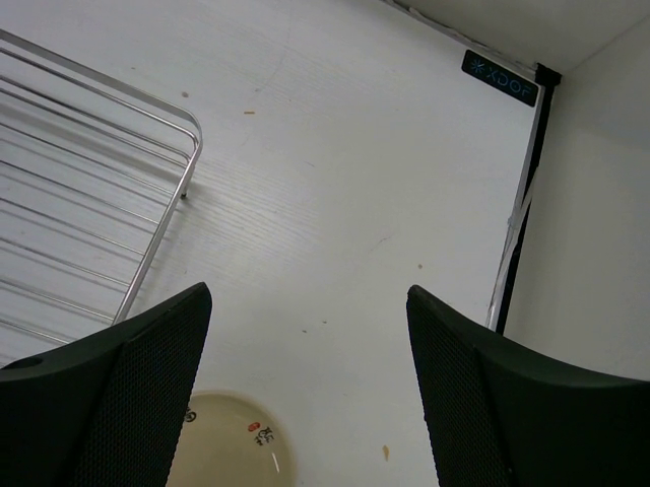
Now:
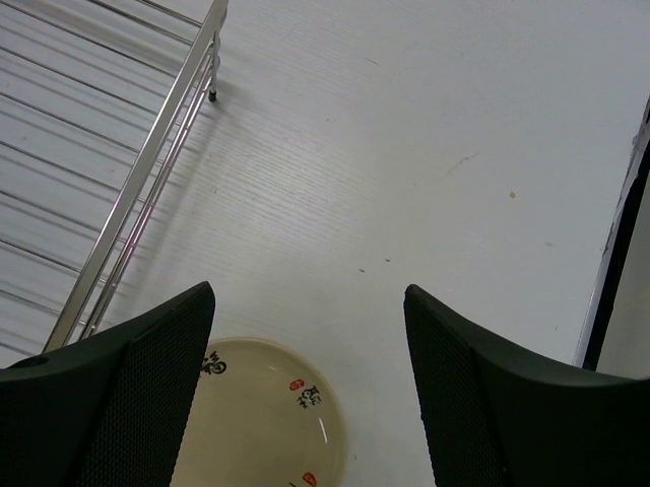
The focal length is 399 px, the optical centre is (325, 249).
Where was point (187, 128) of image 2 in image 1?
[165, 222]
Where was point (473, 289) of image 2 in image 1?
[392, 342]
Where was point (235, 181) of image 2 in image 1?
[201, 263]
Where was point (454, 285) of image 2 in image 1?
[377, 339]
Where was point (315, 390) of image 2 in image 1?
[269, 430]
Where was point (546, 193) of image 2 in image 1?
[446, 263]
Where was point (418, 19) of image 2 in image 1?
[345, 131]
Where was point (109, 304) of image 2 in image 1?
hidden
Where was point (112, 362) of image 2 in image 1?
on the gripper
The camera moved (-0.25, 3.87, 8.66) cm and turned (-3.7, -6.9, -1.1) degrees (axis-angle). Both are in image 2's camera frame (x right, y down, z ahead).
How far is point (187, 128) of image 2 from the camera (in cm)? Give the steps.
Same point in image 1: (165, 222)
Lens distortion: small
Without the rotation = (165, 222) rotated by (3.7, 6.9, 1.1) degrees = (218, 195)
Shift in y = 195 - 128 = 67 px
Pixels from centre = 195 - 249 = -54 px
Depth = (focal length * move down - pixels from centre * move ahead) / shift = (399 * 3.87 - (-54) * 8.66) / 67 = (1544.13 - (-467.64)) / 67 = 2011.77 / 67 = 30.0 cm
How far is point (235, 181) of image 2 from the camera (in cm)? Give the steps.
Same point in image 1: (201, 263)
Lens distortion: small
Without the rotation = (201, 263) rotated by (3.7, 6.9, 1.1) degrees = (252, 235)
Shift in y = 235 - 181 = 54 px
Pixels from centre = 235 - 249 = -14 px
Depth = (focal length * move down - pixels from centre * move ahead) / shift = (399 * 3.87 - (-14) * 8.66) / 54 = (1544.13 - (-121.24)) / 54 = 1665.37 / 54 = 30.8 cm
